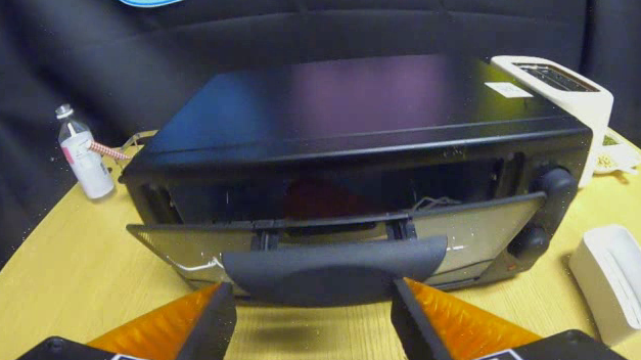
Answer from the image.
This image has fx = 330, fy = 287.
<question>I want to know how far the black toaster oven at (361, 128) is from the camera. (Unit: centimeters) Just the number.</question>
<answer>20.6</answer>
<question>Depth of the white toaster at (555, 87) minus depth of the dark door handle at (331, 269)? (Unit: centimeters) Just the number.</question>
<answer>17.8</answer>
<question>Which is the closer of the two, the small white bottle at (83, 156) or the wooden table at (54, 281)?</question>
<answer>wooden table</answer>
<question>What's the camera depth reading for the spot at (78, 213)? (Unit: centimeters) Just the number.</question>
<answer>44.4</answer>
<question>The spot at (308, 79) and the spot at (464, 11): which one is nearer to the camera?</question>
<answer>spot at (308, 79)</answer>
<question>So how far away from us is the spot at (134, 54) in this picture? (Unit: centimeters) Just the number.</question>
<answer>63.6</answer>
